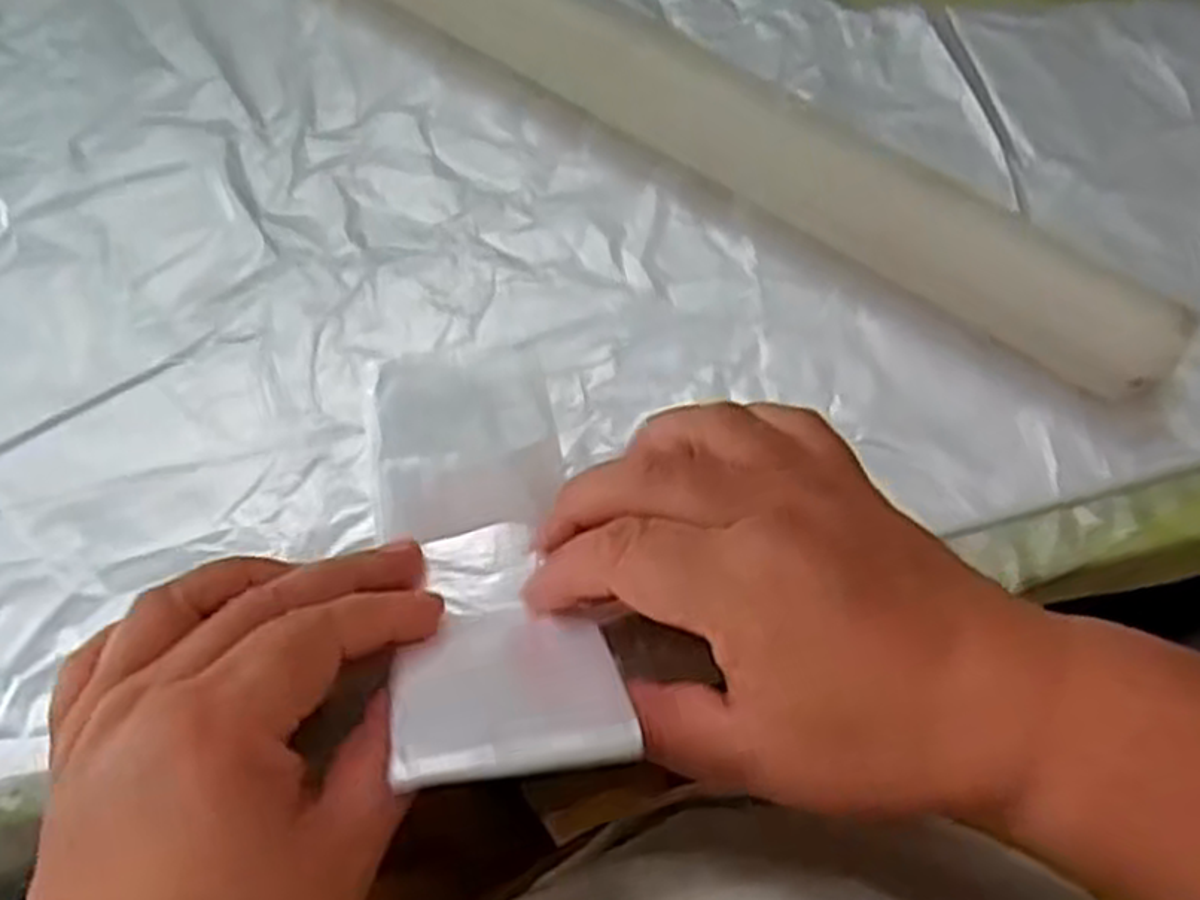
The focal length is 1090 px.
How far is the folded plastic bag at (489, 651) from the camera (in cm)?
33.5
